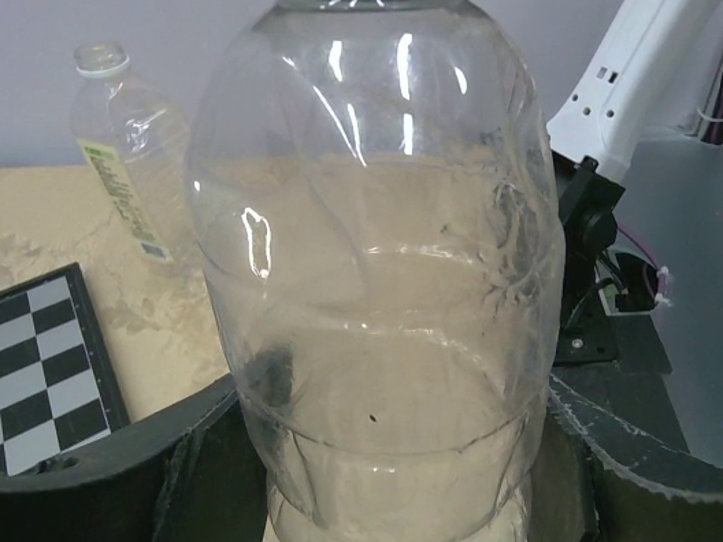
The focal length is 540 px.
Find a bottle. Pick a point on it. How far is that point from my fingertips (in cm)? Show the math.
Where the fingertips would meet: at (398, 367), depth ≈ 14.8 cm
Bottle: at (132, 134), depth ≈ 45.3 cm
Ahead = object depth - fingertip depth = 45.3 - 14.8 = 30.5 cm
Right of the fingertips ≈ -24.5 cm
Down from the fingertips ≈ -14.8 cm
Straight-line distance = √(ahead² + right² + down²) = √(30.5² + (-24.5)² + (-14.8)²) = 41.8 cm
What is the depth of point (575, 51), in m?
0.658
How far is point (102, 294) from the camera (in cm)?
55.2
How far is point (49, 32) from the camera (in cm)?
63.9
